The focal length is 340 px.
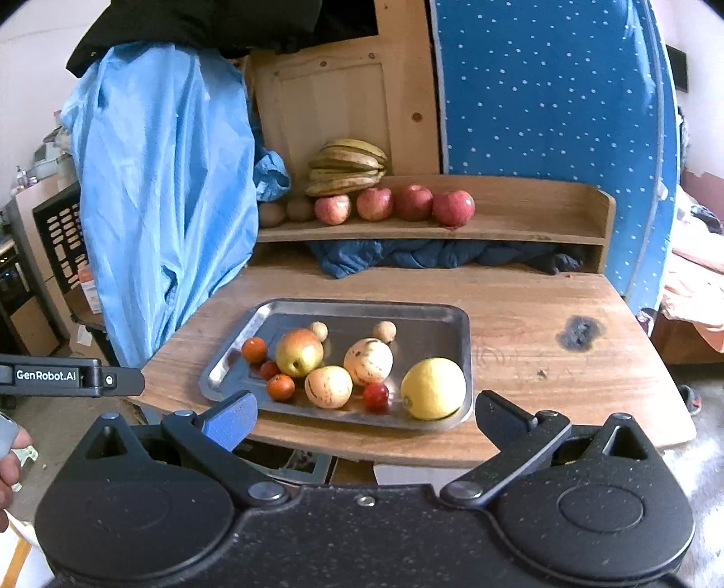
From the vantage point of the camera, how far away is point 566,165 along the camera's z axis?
0.513 meters

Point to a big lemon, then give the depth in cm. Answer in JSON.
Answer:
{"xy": [433, 387], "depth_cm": 28.3}

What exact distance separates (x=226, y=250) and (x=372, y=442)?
16.64 inches

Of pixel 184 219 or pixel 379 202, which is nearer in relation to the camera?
pixel 184 219

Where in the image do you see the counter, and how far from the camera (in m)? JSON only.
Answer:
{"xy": [566, 384], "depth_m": 0.317}

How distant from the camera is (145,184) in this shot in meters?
0.394

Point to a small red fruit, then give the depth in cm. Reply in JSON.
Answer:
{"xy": [376, 394], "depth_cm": 32.6}

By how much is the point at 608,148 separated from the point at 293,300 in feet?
2.042

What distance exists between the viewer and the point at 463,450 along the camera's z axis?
278mm

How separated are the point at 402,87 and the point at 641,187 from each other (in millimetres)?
484

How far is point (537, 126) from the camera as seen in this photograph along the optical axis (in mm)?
483

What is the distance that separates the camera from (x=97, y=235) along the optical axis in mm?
372

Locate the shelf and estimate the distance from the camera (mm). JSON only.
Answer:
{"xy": [534, 226], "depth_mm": 517}

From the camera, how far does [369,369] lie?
332 mm

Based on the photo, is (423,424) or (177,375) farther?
(177,375)

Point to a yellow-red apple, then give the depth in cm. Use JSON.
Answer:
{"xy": [299, 352], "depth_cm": 34.8}

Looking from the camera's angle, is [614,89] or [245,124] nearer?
[614,89]

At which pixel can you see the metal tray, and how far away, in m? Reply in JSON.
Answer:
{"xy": [459, 330], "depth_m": 0.409}

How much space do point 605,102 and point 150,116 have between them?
2.495 ft

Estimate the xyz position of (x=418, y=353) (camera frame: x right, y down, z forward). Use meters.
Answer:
(0.062, 0.049, 0.394)

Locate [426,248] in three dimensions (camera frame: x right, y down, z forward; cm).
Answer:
(10.2, -10.8, 56.4)

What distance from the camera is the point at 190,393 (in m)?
0.364

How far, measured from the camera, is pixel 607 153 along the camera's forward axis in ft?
1.487
